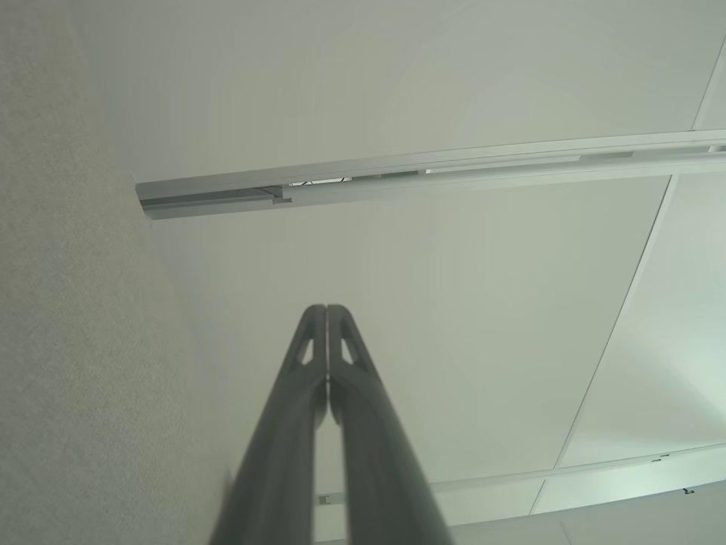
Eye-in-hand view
**So how far is the surface at (41, 111) from the surface at (44, 412)? Tell me briefly.**
Just about 6.6 inches.

**So how far is the surface at (147, 493) from the surface at (52, 509)? Tell me briefly.**
Just about 4.2 inches.

**So how far is the surface at (63, 409) from the surface at (107, 509)? Tell me briefly.**
Just about 3.1 inches.

